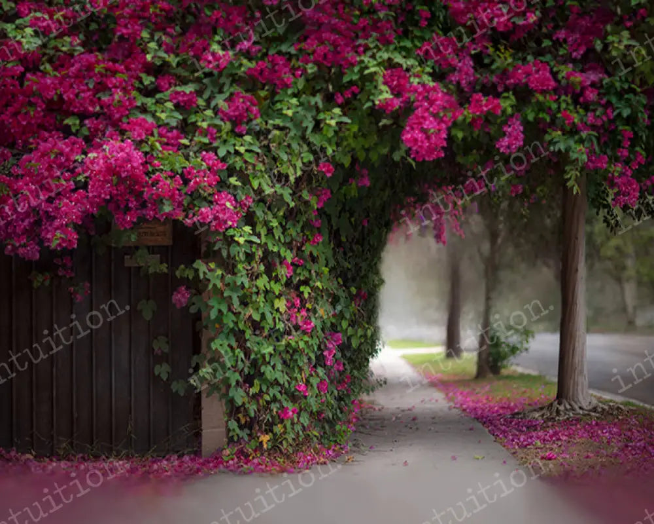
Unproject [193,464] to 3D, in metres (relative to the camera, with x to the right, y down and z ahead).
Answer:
(-1.32, 2.00, 7.39)

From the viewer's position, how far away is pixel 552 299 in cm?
3650

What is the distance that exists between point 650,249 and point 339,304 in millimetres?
23796

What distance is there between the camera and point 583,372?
35.1 ft

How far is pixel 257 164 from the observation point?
23.9 feet

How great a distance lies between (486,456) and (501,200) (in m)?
6.95

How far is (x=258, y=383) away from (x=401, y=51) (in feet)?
11.8

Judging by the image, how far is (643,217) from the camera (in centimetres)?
1158

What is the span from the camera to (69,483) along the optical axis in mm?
6758

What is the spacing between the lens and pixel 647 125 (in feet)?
25.8

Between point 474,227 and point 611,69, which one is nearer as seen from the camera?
point 611,69

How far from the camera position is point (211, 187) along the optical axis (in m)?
7.08

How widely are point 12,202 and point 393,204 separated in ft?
17.1

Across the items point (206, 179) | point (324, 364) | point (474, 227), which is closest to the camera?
point (206, 179)

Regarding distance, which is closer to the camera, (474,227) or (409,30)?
(409,30)

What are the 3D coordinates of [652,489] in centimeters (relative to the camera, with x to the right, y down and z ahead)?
(289, 202, 665)

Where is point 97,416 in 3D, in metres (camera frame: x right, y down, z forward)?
(-2.46, 1.65, 8.01)

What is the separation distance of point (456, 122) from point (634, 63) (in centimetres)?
192

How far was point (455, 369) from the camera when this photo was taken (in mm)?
22844

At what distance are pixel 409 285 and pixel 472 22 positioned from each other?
3819cm

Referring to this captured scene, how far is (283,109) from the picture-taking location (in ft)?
24.1

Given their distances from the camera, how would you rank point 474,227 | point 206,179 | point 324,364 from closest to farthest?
point 206,179 < point 324,364 < point 474,227

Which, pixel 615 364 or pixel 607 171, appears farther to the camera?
pixel 615 364
